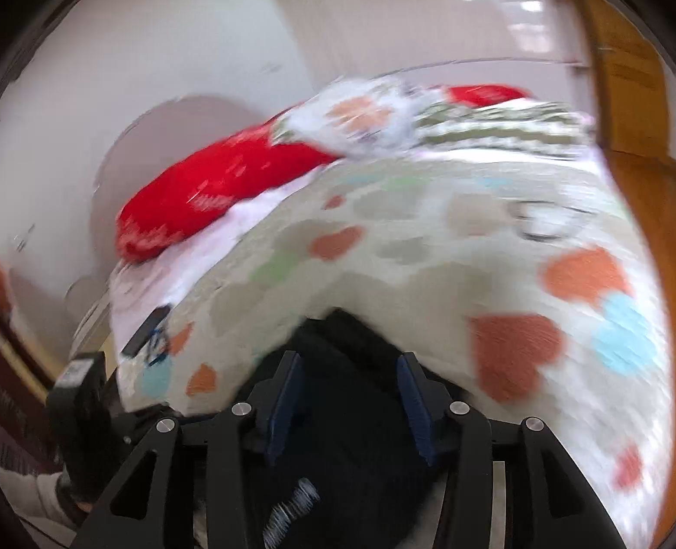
Would you say the point at 171,136 sits under 3000 millimeters away from the camera?
a: No
b: Yes
-> b
Estimate depth: the point at 494,338.
a: 196 millimeters
b: 92 millimeters
-> a
Give the depth of the point at 445,364 relative to the camera.
a: 424 millimeters
b: 202 millimeters
-> b
